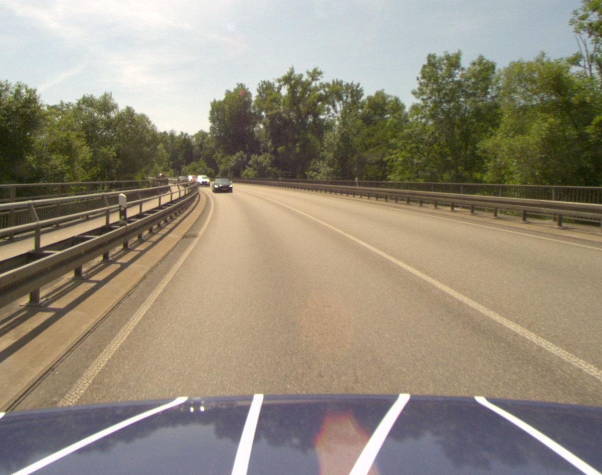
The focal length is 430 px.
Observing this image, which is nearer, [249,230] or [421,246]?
[421,246]

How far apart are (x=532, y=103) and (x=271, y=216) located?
1295 cm

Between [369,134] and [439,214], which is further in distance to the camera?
[369,134]

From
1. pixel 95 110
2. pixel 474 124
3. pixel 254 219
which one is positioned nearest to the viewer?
pixel 254 219

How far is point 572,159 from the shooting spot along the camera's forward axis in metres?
18.3

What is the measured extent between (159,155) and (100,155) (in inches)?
423

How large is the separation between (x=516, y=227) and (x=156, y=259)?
9.78 m

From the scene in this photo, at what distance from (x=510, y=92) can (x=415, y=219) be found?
9.23 meters

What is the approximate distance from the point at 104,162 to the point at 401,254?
4808cm

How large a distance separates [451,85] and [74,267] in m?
33.3

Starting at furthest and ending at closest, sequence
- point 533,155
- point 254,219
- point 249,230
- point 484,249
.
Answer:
1. point 533,155
2. point 254,219
3. point 249,230
4. point 484,249

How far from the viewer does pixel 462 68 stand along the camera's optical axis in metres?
33.8

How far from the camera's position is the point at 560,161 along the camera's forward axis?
18.4 meters

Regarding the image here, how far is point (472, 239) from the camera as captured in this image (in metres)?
11.0

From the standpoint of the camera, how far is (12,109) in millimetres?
18729

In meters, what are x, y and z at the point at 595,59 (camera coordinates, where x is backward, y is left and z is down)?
(-17.00, -11.20, -6.90)

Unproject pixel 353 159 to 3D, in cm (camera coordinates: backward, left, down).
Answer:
(-6748, -782, -1233)

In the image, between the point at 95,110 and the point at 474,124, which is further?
the point at 95,110

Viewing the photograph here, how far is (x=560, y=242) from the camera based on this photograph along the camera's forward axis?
10163 millimetres

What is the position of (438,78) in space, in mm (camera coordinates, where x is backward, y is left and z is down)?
(-33260, -10451, -12408)

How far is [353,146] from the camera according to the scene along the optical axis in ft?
218

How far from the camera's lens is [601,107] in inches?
637

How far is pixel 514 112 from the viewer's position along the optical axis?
66.6 ft
